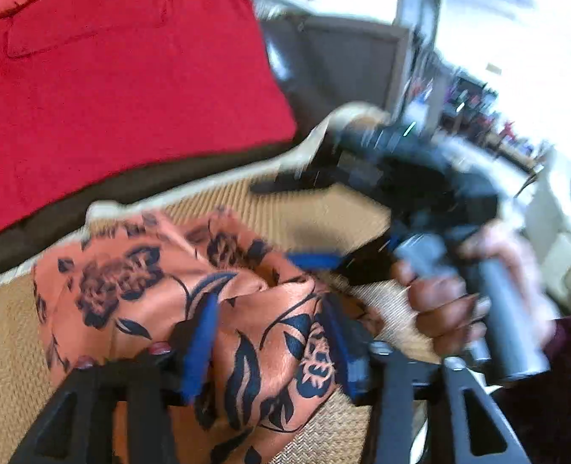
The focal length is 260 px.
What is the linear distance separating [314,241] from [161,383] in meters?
0.239

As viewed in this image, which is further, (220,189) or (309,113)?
(309,113)

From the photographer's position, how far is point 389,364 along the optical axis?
67mm

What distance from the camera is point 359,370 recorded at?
69 mm

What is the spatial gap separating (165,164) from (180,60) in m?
0.197

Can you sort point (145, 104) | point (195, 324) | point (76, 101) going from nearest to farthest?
point (195, 324) < point (76, 101) < point (145, 104)

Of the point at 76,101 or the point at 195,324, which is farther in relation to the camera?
the point at 76,101

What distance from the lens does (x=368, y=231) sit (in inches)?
12.20

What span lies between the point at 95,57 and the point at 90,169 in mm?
193

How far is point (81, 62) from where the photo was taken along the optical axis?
0.806 ft

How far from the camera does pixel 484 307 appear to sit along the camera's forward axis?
0.293 feet

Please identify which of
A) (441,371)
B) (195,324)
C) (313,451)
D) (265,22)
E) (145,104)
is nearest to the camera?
(441,371)

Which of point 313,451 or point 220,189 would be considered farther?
point 220,189

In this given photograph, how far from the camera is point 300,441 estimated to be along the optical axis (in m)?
0.135

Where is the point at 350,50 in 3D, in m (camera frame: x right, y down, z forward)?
(0.215, -0.565, 0.651)

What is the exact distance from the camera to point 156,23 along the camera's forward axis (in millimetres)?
317

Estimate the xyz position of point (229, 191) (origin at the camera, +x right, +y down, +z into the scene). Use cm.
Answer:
(-7.9, -5.7, 36.3)

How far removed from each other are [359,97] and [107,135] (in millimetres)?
688

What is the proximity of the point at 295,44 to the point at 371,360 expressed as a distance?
751mm

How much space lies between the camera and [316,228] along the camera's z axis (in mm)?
304

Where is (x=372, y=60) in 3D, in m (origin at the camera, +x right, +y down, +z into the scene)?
(0.279, -0.528, 0.645)

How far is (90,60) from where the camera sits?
0.256 metres
